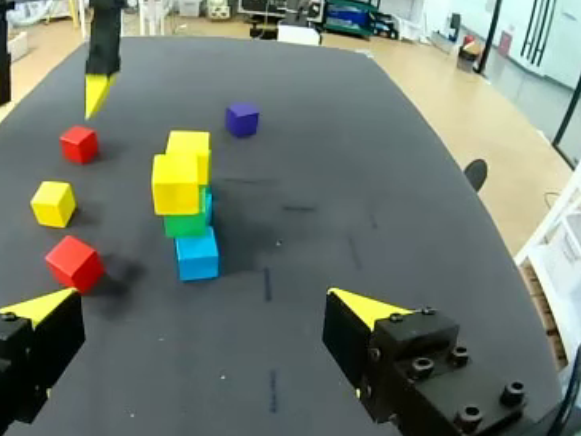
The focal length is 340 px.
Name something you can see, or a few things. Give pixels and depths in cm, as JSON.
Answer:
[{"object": "purple cube", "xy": [241, 116], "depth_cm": 38.3}]

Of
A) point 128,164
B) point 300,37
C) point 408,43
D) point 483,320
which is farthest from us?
point 408,43

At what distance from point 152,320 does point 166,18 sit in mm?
3687

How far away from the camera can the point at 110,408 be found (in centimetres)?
17.1

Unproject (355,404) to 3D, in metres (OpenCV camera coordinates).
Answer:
(0.053, 0.133, 0.211)

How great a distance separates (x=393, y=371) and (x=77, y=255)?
0.227m

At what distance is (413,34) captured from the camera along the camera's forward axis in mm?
4103

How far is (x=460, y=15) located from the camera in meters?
3.996

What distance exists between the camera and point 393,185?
15.27 inches

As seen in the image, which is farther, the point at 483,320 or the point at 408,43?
the point at 408,43

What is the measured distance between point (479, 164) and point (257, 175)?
28.28 inches

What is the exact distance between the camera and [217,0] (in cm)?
320.0

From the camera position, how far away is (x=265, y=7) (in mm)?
3122

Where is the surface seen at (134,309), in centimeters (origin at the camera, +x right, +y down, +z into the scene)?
(-11.2, 7.1, 22.5)

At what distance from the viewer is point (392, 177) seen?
400 millimetres

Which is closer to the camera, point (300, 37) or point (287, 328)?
point (287, 328)

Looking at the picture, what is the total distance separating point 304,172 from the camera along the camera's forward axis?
14.74 inches

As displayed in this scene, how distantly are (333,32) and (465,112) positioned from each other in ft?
6.420
